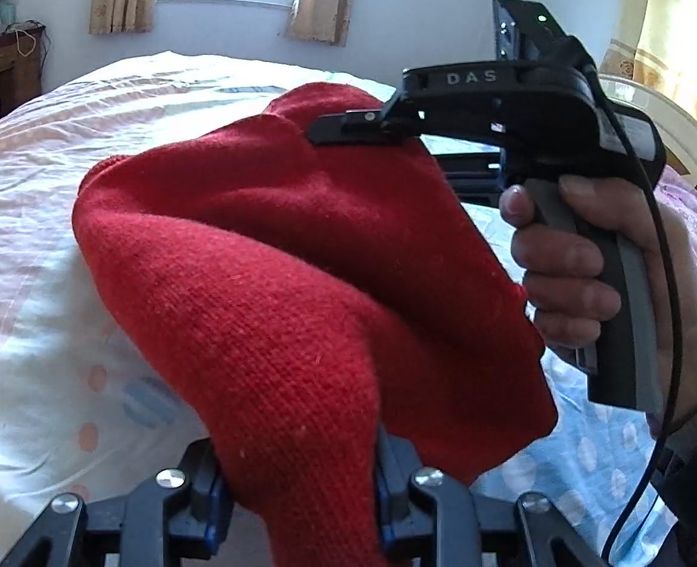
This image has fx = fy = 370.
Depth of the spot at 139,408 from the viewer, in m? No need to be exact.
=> approximately 0.15m
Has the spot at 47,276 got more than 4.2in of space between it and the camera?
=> yes
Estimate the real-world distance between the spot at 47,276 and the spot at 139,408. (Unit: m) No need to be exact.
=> approximately 0.13m
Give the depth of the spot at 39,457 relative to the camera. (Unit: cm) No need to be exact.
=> approximately 11cm
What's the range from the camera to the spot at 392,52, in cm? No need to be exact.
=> approximately 185cm
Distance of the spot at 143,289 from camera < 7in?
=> yes
